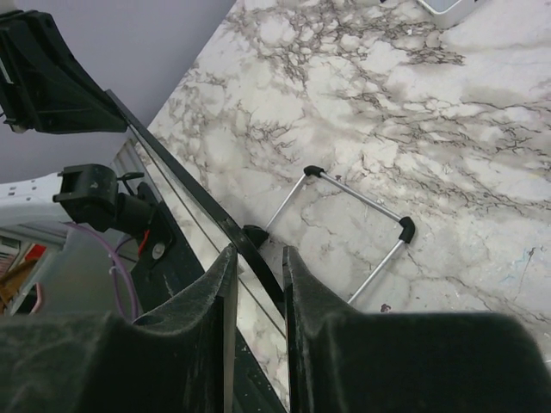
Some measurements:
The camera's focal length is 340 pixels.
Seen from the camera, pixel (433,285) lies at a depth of 0.284m.
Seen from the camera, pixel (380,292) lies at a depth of 0.309m.
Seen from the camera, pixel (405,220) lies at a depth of 0.312m.
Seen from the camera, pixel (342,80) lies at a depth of 0.436m.
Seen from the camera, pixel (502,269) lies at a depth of 0.258m.
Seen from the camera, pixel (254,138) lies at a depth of 0.504m.
